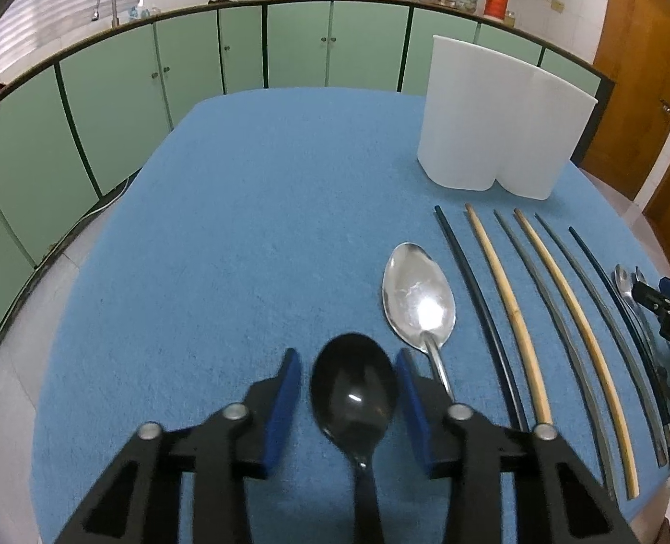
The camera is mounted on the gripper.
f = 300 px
1. Locate the blue table cloth with one point.
(250, 211)
2. Point to a white two-compartment holder.
(500, 125)
3. Give a pixel on a black spoon, and its distance along the optical axis in cm.
(354, 393), 10.2 cm
4. What distance separates the surface at (285, 51) from the camera?
around 151.1 cm
5. At which pixel can you see a silver spoon, and how far away, in cm?
(418, 302), 13.4 cm
